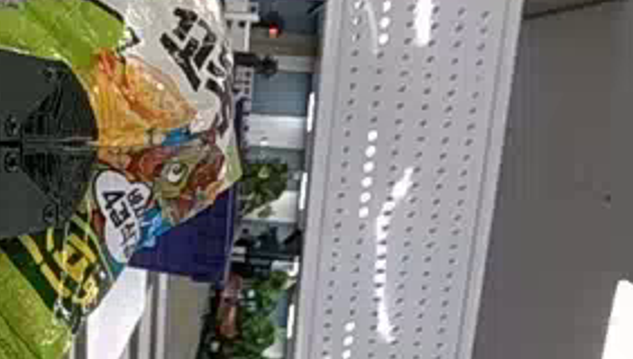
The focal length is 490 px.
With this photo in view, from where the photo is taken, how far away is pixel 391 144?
50.7 cm

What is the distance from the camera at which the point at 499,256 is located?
9.817 feet

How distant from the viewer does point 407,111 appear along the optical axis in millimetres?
499

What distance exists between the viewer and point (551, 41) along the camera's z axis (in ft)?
8.655

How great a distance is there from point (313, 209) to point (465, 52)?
0.719 feet

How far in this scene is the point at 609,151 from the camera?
2.179m

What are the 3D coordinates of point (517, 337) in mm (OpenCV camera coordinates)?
(1041, 825, 2745)

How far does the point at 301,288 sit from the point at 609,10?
230.0cm

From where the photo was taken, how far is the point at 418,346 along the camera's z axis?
22.17 inches

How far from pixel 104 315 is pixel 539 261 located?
2.129 metres

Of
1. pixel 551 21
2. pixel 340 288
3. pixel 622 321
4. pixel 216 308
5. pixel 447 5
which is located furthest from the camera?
pixel 216 308

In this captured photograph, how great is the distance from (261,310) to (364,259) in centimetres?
921.6

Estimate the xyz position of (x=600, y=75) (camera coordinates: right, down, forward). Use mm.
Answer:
(1240, -465, 2253)

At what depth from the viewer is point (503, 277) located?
2940 millimetres

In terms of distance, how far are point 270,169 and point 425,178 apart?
27.742 ft

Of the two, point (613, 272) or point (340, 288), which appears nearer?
point (340, 288)

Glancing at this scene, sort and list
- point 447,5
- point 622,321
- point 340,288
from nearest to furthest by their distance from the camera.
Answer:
point 447,5, point 340,288, point 622,321

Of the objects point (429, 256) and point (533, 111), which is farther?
point (533, 111)

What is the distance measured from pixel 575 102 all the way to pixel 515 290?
1057 mm

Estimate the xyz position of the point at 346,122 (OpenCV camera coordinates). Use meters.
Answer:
(0.029, -0.058, 0.493)

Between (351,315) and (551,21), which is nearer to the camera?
(351,315)

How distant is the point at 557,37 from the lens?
101.70 inches

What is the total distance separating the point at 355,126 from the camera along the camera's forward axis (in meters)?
0.495
